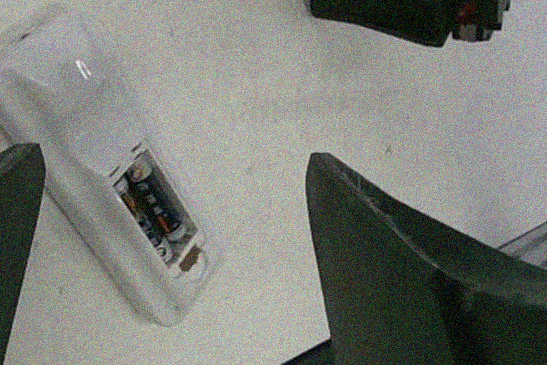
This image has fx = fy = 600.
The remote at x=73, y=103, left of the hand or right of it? left
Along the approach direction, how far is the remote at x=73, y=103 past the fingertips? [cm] roughly 4.7 cm
